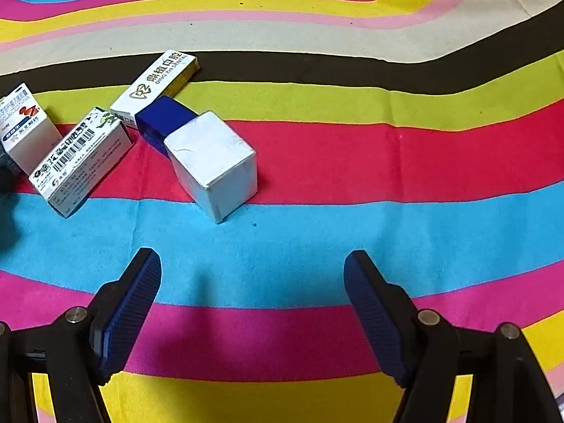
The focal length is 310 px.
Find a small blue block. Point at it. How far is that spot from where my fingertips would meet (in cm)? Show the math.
Where the fingertips would meet: at (255, 252), depth ~ 12.9 cm
Small blue block: at (162, 116), depth ~ 19.3 cm
Ahead = object depth - fingertip depth = 19.3 - 12.9 = 6.4 cm
Right of the fingertips ~ -6.0 cm
Down from the fingertips ~ -6.9 cm
Total distance = sqrt(ahead**2 + right**2 + down**2) = sqrt(6.4**2 + (-6.0)**2 + (-6.9)**2) = 11.2 cm
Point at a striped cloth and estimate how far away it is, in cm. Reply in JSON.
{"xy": [413, 85], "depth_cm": 24.6}
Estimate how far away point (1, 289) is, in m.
0.15
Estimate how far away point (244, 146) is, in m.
0.15
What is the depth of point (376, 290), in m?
0.08
